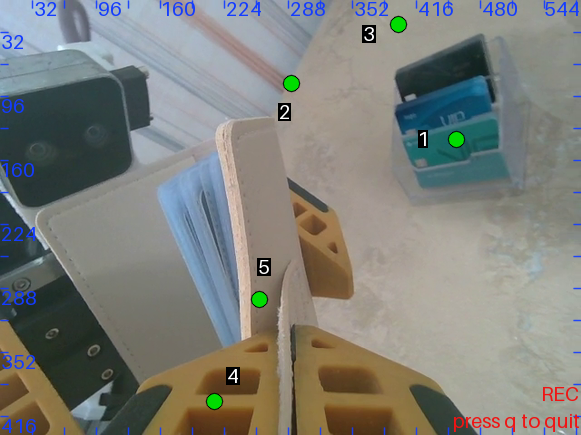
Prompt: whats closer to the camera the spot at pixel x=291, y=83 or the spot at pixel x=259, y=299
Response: the spot at pixel x=259, y=299

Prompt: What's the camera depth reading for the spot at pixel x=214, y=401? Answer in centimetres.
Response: 6.0 cm

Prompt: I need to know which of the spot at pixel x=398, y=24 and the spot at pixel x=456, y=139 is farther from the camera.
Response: the spot at pixel x=398, y=24

